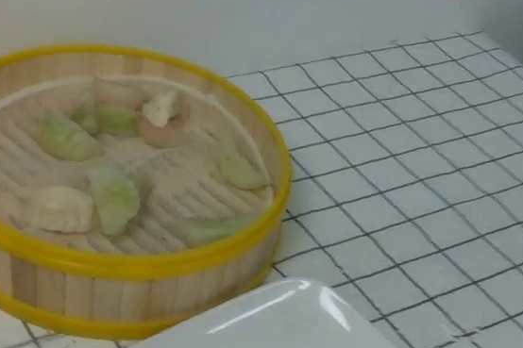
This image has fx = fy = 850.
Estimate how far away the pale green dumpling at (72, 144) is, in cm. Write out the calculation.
Actual span ≈ 4.5 cm
Edge pixels: (41, 126), (93, 157)
Span in pixels = sqrt((93 - 41)^2 + (157 - 126)^2) = 61 px
Depth = focal length * actual span / span in pixels = 850 * 4.5 / 61 = 62.7 cm
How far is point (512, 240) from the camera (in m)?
0.739
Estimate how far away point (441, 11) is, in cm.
96.8
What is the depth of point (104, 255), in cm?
51.7
